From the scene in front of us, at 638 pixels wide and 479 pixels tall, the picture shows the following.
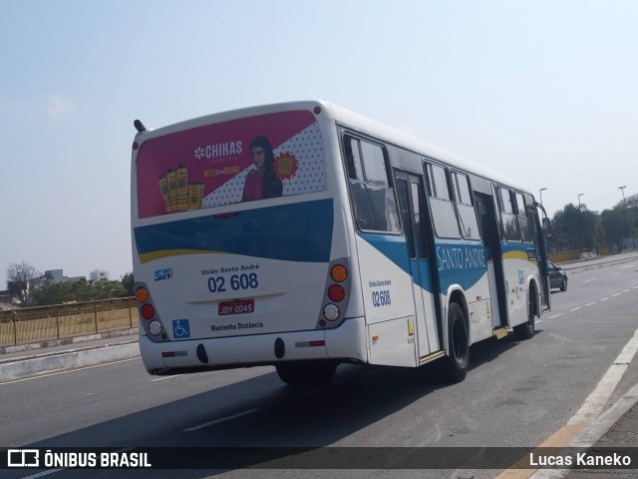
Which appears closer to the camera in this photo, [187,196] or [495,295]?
[187,196]

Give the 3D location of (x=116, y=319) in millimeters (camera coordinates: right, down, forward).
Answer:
(-8406, 3325, 32375)

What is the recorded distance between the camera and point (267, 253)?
836 centimetres

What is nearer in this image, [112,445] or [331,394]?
[112,445]

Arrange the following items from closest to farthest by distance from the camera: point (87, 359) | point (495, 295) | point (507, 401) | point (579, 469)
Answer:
point (579, 469)
point (507, 401)
point (495, 295)
point (87, 359)

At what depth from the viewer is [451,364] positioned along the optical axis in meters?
11.0

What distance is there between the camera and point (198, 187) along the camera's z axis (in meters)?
8.84

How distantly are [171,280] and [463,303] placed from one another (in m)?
4.75

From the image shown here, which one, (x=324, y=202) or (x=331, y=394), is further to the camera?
(x=331, y=394)

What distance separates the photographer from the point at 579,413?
28.0 ft

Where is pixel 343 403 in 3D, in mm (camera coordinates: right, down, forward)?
(324, 2174, 10359)

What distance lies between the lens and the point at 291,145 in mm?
8398

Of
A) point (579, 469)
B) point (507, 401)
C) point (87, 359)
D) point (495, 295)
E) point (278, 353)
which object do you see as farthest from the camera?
point (87, 359)

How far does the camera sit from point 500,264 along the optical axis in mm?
14242

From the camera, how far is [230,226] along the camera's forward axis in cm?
858

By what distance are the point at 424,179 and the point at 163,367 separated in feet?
14.5

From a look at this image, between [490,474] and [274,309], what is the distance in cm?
292

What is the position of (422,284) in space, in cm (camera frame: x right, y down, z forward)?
(132, 58, 1001)

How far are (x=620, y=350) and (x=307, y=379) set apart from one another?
552cm

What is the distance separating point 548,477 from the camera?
597cm

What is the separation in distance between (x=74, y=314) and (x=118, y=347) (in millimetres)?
9790

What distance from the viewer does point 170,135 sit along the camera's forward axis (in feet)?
29.8

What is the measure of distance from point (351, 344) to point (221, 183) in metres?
2.35
